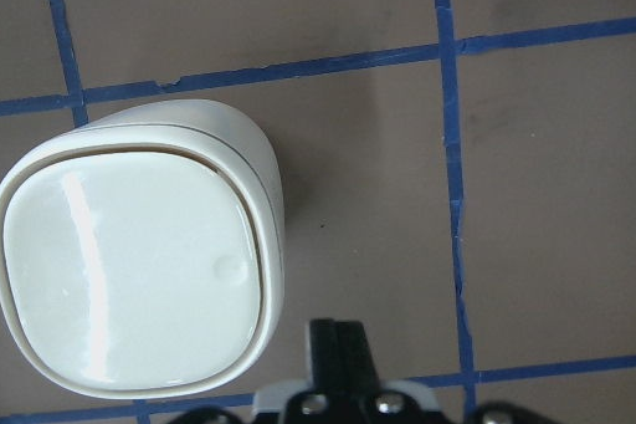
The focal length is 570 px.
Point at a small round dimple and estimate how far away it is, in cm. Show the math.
Location: (230, 269)
Edges: (214, 271), (246, 271)
Span in pixels = 246 - 214 = 32 px
Actual span ~ 1.4 cm
Distance = focal length * actual span / span in pixels = 570 * 1.4 / 32 = 24.9 cm
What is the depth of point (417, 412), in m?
0.111
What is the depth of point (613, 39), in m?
0.363
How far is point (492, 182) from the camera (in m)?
0.386
